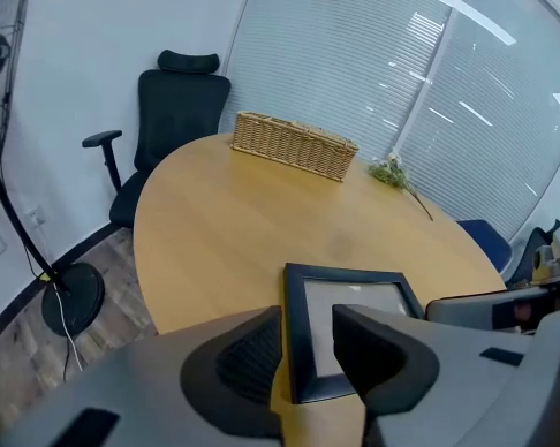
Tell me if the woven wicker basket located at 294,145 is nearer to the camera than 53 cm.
Yes.
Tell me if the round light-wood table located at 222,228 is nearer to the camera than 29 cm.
Yes.
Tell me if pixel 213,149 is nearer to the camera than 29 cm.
No.
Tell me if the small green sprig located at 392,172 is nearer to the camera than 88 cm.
Yes.
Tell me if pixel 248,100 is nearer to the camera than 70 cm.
No.
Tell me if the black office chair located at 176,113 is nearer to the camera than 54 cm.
No.
